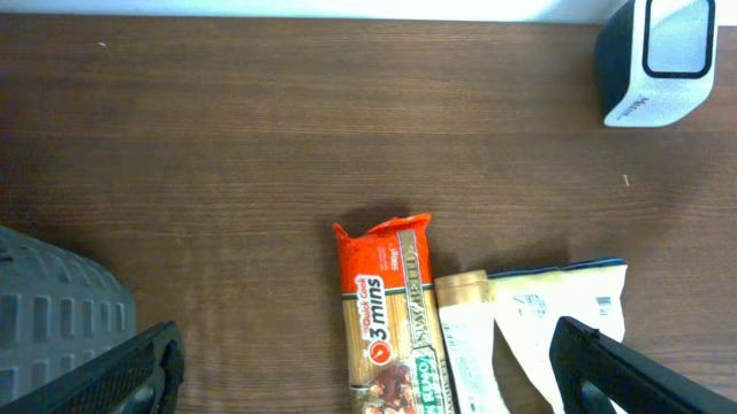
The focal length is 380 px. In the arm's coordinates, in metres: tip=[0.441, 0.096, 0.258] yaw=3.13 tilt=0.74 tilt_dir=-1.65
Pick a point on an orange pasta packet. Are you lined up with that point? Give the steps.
Orange pasta packet: pixel (397, 367)
Going straight down, the gripper lands at: (351, 321)
Offset right in the image ≈ 0.039 m
Offset up in the image ≈ -0.037 m
Image right, in the arm's axes = (cos(yaw), sin(yaw)) = (cos(3.13), sin(3.13)) = (-1.000, 0.012)
Image up, in the arm's axes = (-sin(yaw), cos(yaw)) = (-0.012, -1.000)
Move = offset right · image right + offset up · image up = 0.039 · (-1.000, 0.012) + (-0.037) · (-0.012, -1.000) = (-0.039, 0.037) m
Target = tip + move = (0.441, 0.096) + (-0.039, 0.037) = (0.402, 0.133) m
Distance to move = √((-0.039)² + 0.037²) = 0.054 m
Lined up (within 0.02 m)? 0.054 ≥ 0.02, so no
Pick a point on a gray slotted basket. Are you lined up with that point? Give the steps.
Gray slotted basket: pixel (67, 306)
Going straight down, the gripper lands at: (351, 321)
Offset right in the image ≈ -0.183 m
Offset up in the image ≈ 0.009 m
Image right, in the arm's axes = (cos(yaw), sin(yaw)) = (cos(3.13), sin(3.13)) = (-1.000, 0.012)
Image up, in the arm's axes = (-sin(yaw), cos(yaw)) = (-0.012, -1.000)
Move = offset right · image right + offset up · image up = -0.183 · (-1.000, 0.012) + 0.009 · (-0.012, -1.000) = (0.183, -0.011) m
Target = tip + move = (0.441, 0.096) + (0.183, -0.011) = (0.624, 0.085) m
Distance to move = √(0.183² + (-0.011)²) = 0.183 m
Lined up (within 0.02 m)? 0.183 ≥ 0.02, so no
